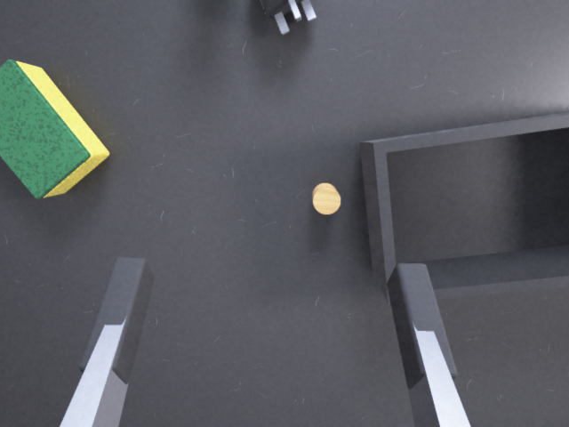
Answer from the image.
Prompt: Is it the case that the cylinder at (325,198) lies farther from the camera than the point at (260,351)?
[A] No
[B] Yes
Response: [A]

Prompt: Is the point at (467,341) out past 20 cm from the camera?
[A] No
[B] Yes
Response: [B]

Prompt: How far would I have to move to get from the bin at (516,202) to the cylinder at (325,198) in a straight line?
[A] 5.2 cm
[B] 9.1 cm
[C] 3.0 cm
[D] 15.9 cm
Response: [D]

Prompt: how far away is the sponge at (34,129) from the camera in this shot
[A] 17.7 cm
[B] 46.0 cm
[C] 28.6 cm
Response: [C]

